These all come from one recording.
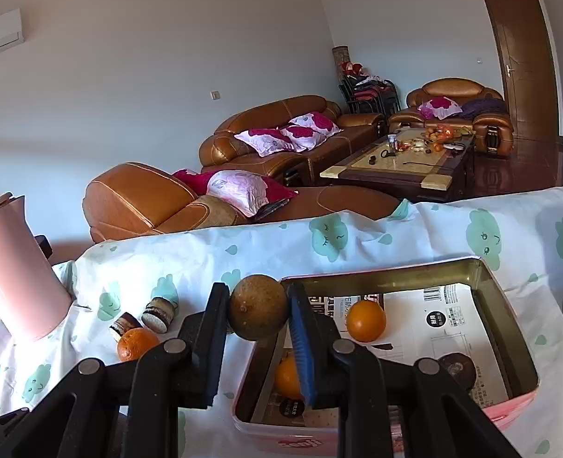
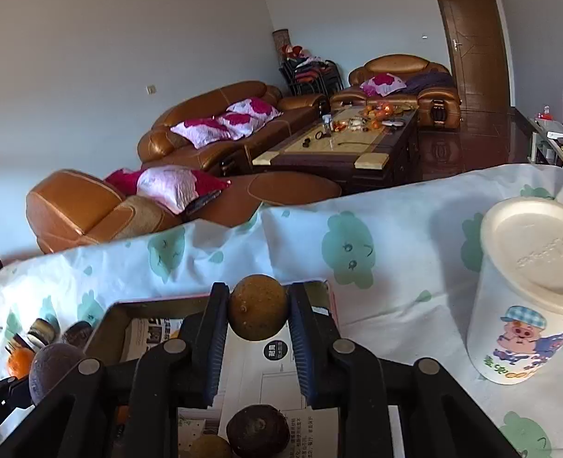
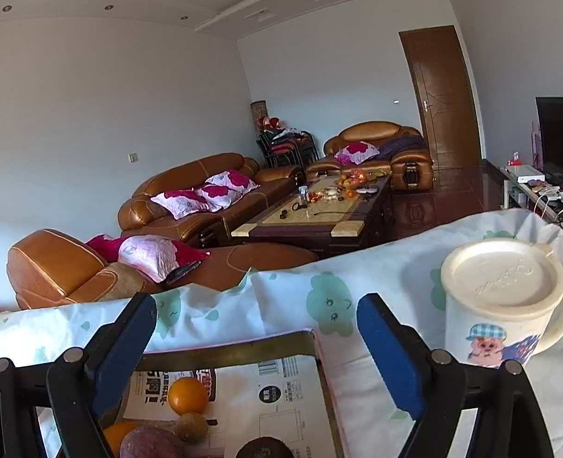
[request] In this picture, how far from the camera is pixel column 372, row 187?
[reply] 197.0 cm
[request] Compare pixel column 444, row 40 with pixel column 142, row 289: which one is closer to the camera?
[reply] Pixel column 142, row 289
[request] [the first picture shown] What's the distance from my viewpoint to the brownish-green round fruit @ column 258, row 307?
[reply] 10.8 cm
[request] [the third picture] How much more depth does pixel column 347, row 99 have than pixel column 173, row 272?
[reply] 257.2 cm
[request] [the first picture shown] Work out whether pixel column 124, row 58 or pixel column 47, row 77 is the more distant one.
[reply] Pixel column 124, row 58
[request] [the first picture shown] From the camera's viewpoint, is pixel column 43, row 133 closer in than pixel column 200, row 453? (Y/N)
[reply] N
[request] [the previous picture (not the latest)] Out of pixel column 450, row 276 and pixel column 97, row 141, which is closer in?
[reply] Pixel column 450, row 276
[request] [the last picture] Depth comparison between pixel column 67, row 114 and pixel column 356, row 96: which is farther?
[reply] Pixel column 356, row 96
